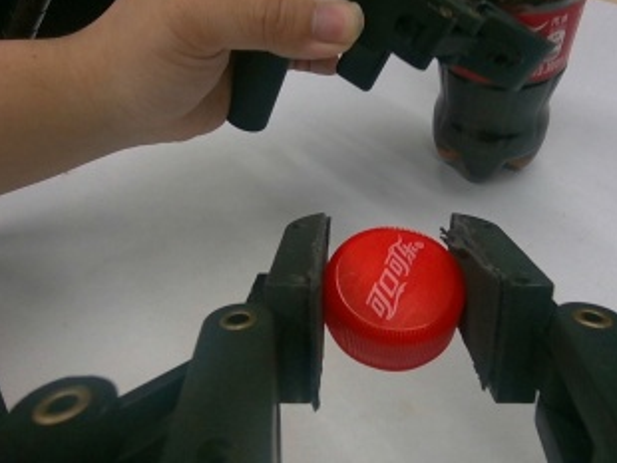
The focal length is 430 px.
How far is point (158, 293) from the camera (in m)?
0.240
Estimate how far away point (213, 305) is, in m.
0.230
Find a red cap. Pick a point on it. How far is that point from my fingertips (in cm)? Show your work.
Where the fingertips would meet: at (383, 249), depth: about 11.2 cm
Red cap: at (393, 295), depth: about 8.4 cm
Ahead = object depth - fingertip depth = 8.4 - 11.2 = -2.8 cm
Right of the fingertips: about 0.0 cm
Down from the fingertips: about 0.7 cm
Distance = sqrt(ahead^2 + right^2 + down^2) = sqrt((-2.8)^2 + 0.0^2 + 0.7^2) = 2.9 cm
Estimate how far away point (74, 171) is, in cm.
31.4
